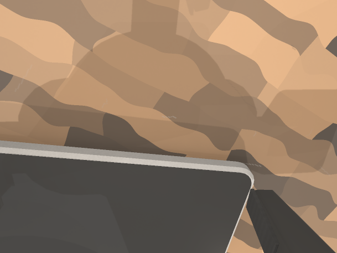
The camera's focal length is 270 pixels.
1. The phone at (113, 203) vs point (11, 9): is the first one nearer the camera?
no
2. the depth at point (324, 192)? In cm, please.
Close to 15.5 centimetres.
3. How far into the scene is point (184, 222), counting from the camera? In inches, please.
That's 5.6 inches.
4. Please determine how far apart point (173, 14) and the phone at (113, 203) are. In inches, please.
It comes to 3.5 inches.
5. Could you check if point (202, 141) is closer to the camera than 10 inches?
yes
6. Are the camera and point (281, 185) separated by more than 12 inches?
no
